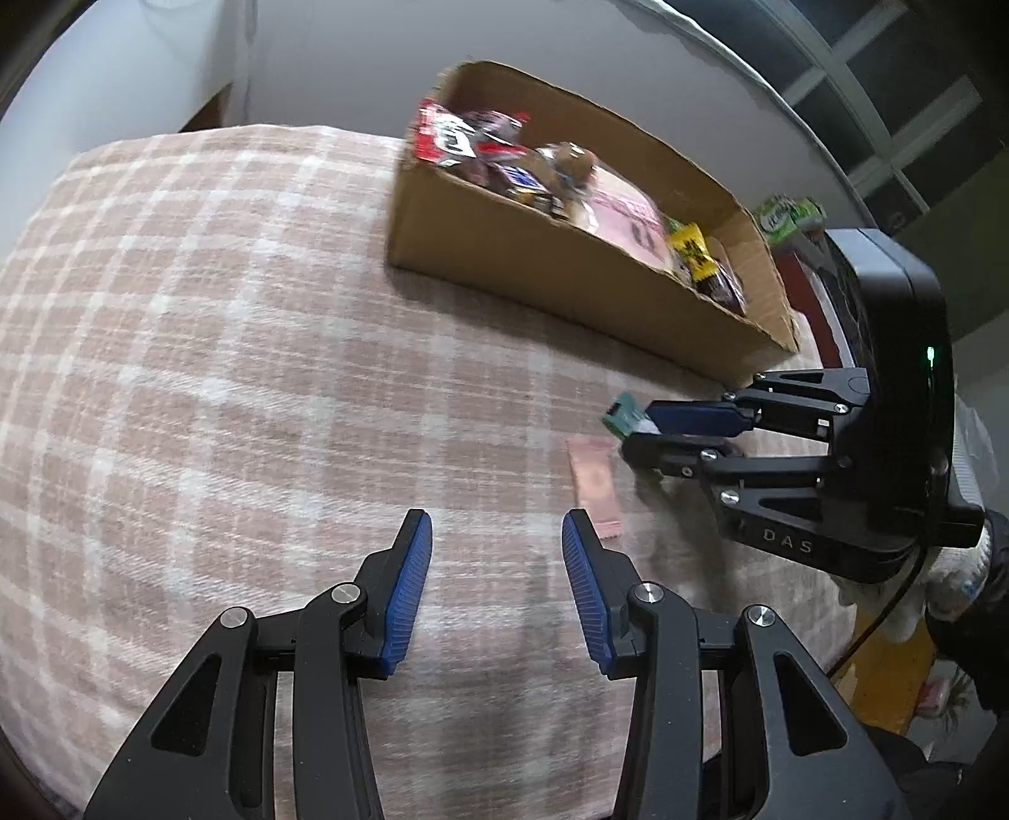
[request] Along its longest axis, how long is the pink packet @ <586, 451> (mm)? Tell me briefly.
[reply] The length of the pink packet @ <586, 451> is about 50 millimeters.
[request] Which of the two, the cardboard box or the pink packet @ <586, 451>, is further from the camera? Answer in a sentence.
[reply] Ranking the cardboard box and the pink packet @ <586, 451> by depth, the farther comes out as the pink packet.
